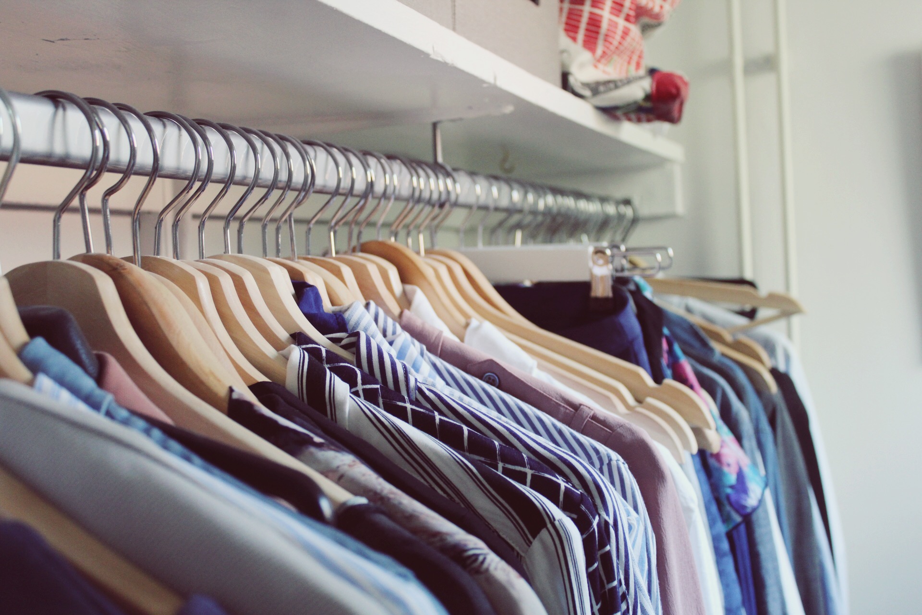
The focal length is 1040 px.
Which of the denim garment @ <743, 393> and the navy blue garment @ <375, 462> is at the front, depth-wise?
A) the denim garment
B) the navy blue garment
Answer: B) the navy blue garment
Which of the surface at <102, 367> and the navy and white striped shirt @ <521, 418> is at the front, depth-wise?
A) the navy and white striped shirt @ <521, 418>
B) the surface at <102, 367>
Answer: B) the surface at <102, 367>
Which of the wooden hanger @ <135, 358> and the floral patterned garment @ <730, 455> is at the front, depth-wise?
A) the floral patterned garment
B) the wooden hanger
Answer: B) the wooden hanger
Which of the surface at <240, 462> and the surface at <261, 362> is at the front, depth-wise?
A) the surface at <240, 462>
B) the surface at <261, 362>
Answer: A) the surface at <240, 462>
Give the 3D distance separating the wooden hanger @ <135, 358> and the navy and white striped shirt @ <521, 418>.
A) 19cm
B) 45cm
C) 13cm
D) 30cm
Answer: D) 30cm
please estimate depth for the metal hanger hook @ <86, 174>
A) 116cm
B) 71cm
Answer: B) 71cm
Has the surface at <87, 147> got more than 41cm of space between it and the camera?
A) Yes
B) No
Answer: A) Yes
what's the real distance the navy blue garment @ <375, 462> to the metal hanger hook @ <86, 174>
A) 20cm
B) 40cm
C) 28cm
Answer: C) 28cm
